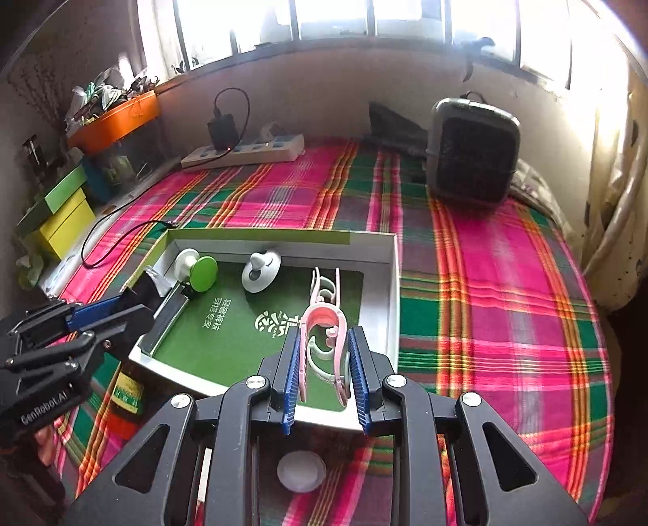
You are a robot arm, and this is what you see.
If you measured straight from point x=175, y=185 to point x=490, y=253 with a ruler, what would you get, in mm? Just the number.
519

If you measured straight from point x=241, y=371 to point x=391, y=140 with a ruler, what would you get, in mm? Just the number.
428

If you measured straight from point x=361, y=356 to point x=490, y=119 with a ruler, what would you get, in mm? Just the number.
282

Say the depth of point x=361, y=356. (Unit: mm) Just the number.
94

